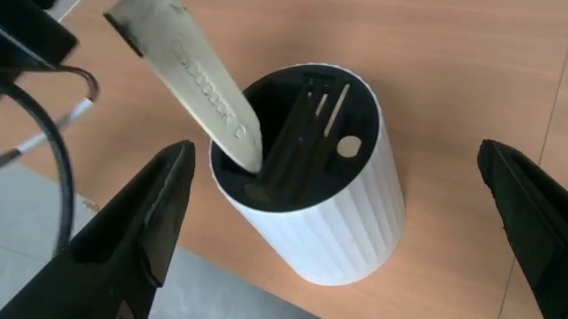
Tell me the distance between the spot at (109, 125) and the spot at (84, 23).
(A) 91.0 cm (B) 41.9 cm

B

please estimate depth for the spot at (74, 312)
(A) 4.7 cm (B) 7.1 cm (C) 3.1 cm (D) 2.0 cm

B

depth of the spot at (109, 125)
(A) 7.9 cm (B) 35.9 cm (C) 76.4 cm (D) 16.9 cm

C

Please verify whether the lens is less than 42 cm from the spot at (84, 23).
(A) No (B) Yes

A

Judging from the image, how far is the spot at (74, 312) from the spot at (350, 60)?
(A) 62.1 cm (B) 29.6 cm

A

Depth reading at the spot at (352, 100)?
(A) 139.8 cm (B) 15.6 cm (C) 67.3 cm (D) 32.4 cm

D

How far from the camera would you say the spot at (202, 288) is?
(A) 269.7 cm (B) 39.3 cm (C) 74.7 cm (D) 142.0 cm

D

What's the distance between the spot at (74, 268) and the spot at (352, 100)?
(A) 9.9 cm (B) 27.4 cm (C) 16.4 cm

B

